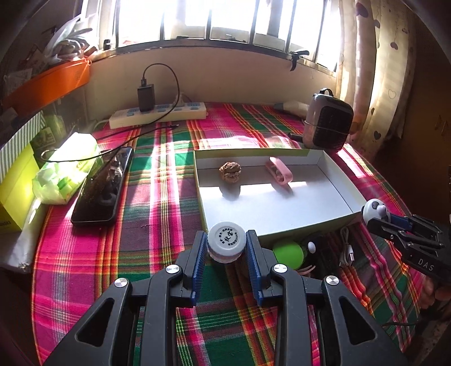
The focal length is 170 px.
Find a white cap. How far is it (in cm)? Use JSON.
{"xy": [226, 243], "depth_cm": 11.1}
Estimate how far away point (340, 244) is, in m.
0.190
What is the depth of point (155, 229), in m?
0.185
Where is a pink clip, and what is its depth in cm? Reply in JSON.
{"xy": [279, 172], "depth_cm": 26.0}
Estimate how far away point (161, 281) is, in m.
0.069
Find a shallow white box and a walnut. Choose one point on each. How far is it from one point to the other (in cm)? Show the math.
Shallow white box: at (335, 183), depth ≈ 26.6 cm
Walnut: at (230, 169), depth ≈ 23.2 cm
Offset in the image plane ≈ 19.2 cm
Depth offset = 26.6 - 23.2 = 3.4 cm
Total distance = √(offset in the image plane² + depth offset²) = √(19.2² + 3.4²) = 19.5 cm
